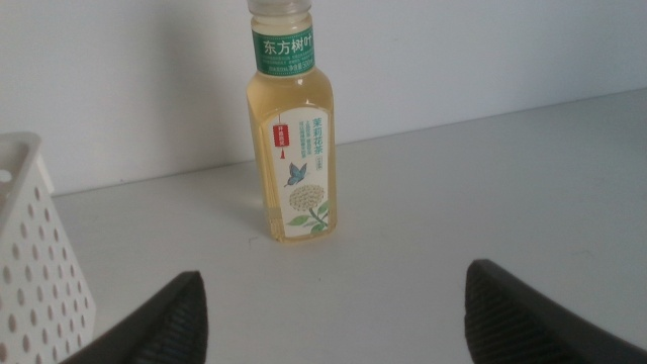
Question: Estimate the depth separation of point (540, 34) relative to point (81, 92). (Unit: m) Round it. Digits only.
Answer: 0.07

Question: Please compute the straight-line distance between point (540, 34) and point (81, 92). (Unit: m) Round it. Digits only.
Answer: 0.46

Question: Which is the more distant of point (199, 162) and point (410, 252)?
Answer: point (199, 162)

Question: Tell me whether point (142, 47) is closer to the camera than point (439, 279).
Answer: no

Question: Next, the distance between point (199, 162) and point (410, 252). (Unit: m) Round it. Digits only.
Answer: 0.25

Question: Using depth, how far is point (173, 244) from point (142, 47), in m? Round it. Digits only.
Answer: 0.18

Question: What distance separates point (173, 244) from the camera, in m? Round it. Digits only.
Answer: 0.40

